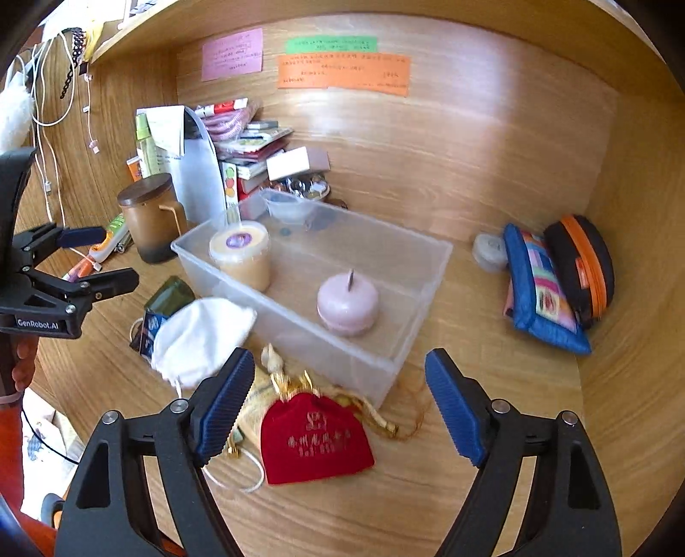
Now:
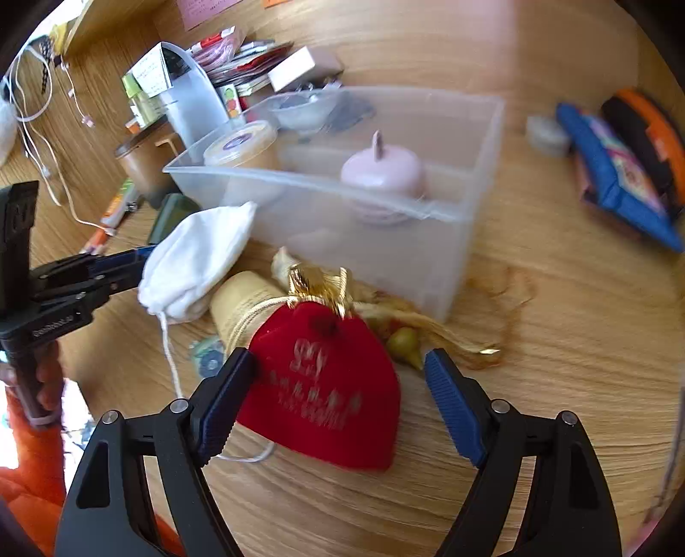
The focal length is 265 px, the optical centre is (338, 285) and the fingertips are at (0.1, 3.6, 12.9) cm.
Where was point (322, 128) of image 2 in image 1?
[303, 224]
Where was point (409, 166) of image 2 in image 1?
[369, 300]
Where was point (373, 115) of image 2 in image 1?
[349, 225]
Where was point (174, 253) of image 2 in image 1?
[188, 338]
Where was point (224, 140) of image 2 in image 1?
[226, 232]
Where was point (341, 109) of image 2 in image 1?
[322, 214]
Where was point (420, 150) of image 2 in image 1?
[380, 268]
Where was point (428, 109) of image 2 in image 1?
[394, 235]
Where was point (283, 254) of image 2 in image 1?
[270, 350]
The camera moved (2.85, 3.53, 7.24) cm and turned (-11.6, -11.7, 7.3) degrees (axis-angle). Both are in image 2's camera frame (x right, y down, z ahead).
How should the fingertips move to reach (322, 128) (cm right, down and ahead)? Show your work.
Match in image 1: (303, 224)
Lens distortion: too large to triangulate
Depth by eye ~ 26.9 cm
Right of the camera ~ -1.9 cm
Down from the camera ~ -18.2 cm
Offset = (right, down, depth) - fingertips = (-1.9, -18.2, 26.9) - (0.1, 3.6, 12.9) = (-2.0, -21.8, 14.0) cm
Would the fingertips close on that exact spot? no
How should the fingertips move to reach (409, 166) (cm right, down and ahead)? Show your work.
Match in image 1: (369, 300)
Lens distortion: too large to triangulate
Depth by eye ~ 15.9 cm
Right of the camera ~ 4.7 cm
Down from the camera ~ -7.9 cm
Offset = (right, down, depth) - fingertips = (4.7, -7.9, 15.9) - (0.1, 3.6, 12.9) = (4.6, -11.5, 3.0) cm
Would the fingertips close on that exact spot? no
